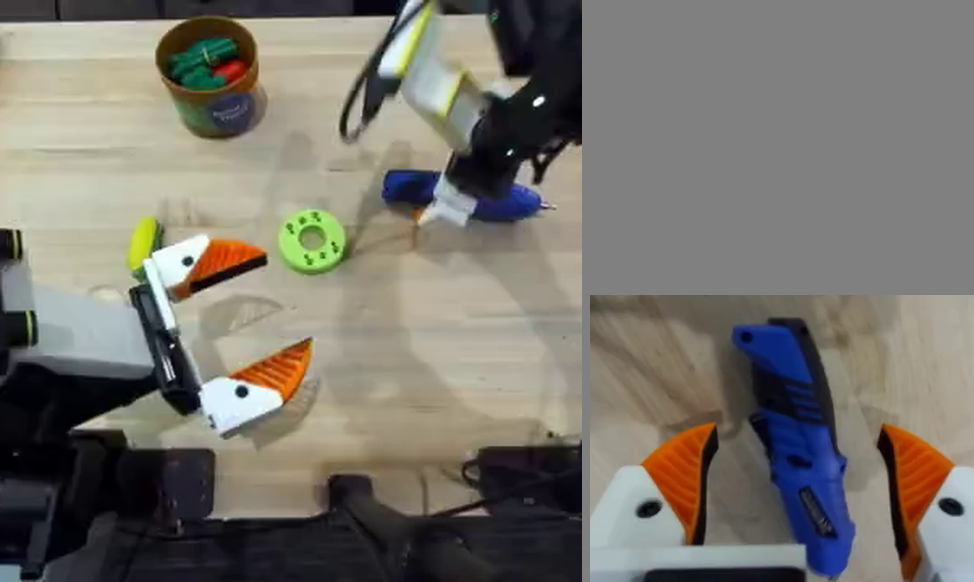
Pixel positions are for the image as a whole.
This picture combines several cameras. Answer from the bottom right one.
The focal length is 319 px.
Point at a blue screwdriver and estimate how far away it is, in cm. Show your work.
Position in the image: (793, 440)
Opposite edges: (767, 457), (836, 441)
Size in pixels = √((836 − 767)² + (457 − 441)²) = 71 px
Physical size ≈ 4.7 cm
Depth = focal length × physical size ÷ size in pixels = 319 × 4.7 ÷ 71 = 21.1 cm
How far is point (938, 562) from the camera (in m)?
0.117
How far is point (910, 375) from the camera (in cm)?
24.7
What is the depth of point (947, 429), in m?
0.277
